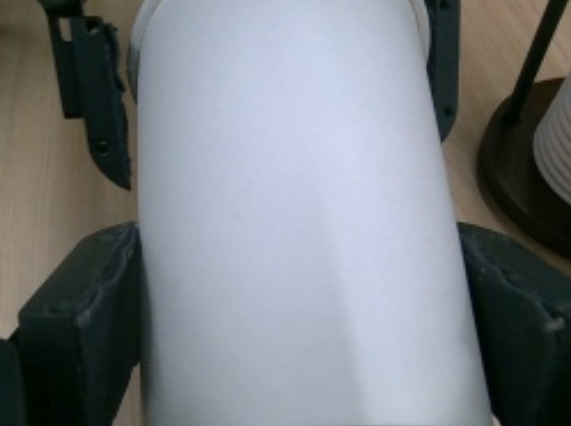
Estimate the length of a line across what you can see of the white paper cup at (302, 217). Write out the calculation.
Physical size ≈ 5.3 cm
Endpoints: (141, 223), (453, 212)
Size in the image = √((453 - 141)² + (223 - 212)²) = 312 px
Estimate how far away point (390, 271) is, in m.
0.071
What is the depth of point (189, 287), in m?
0.075
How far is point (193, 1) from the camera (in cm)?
9.2
